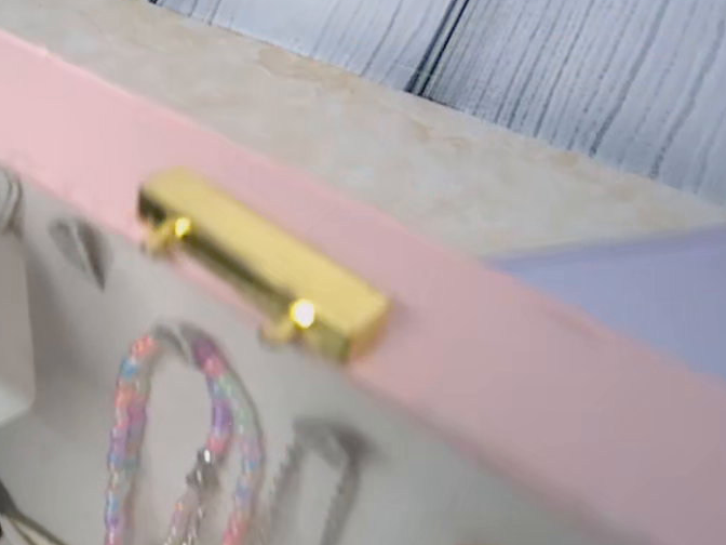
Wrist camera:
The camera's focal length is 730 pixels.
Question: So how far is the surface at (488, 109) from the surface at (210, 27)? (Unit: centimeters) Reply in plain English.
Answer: About 19.7 centimeters.

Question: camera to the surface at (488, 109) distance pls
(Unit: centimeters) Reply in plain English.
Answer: Depth: 53.1 centimeters.

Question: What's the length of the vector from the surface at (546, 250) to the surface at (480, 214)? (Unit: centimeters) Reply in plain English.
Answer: 3.8 centimeters

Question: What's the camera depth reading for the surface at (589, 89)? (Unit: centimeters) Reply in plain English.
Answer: Its depth is about 51.0 centimeters.

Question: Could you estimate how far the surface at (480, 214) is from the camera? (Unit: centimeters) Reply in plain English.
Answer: Approximately 46.3 centimeters.

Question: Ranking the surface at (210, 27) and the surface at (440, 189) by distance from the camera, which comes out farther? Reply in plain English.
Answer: The more distant is the surface at (210, 27).

